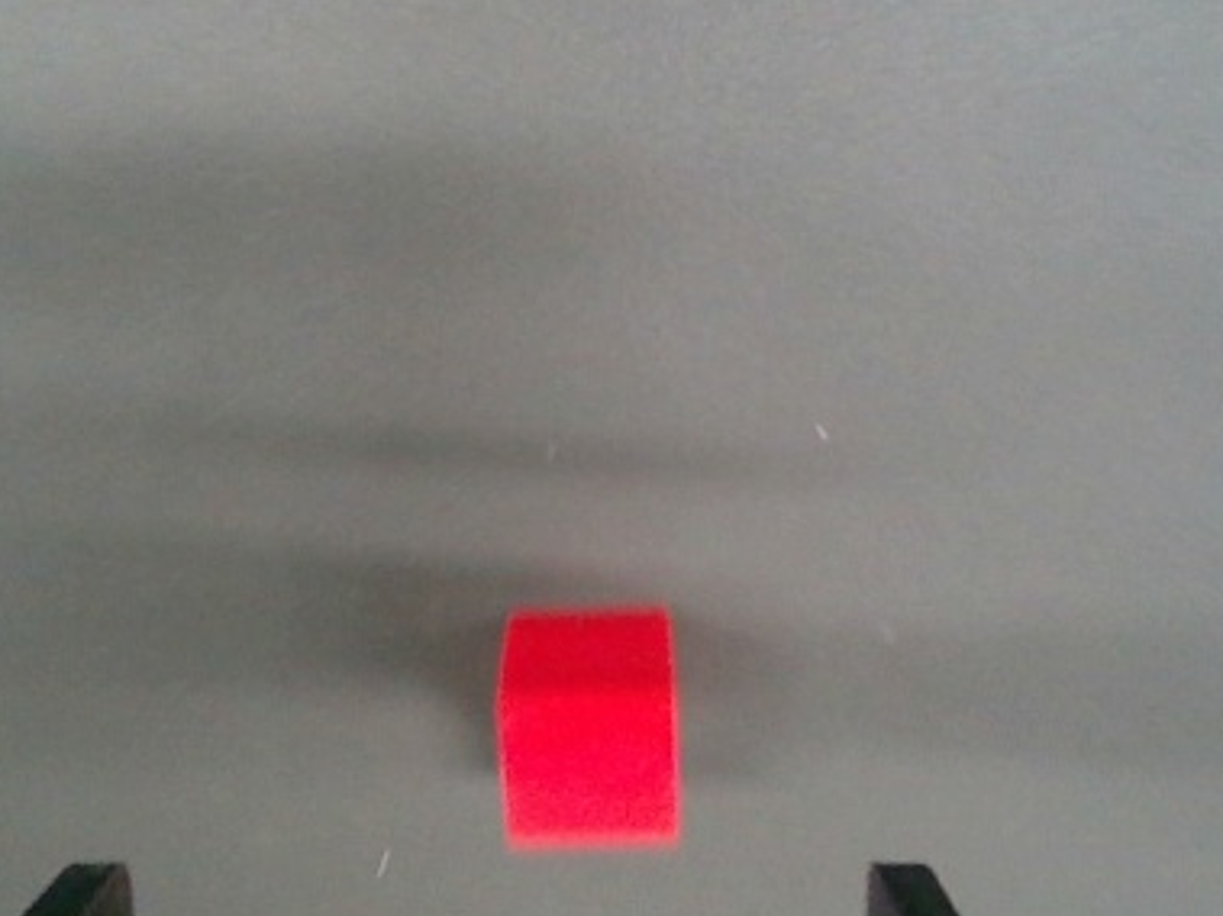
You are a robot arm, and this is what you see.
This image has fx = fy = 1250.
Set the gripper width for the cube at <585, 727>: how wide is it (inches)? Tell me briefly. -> The width of the cube at <585, 727> is 1.4 in.
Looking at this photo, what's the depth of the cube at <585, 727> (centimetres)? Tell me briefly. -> The z-distance from the camera to the cube at <585, 727> is 23.5 cm.
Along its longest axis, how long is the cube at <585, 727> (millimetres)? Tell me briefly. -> The maximum extent of the cube at <585, 727> is roughly 49 mm.
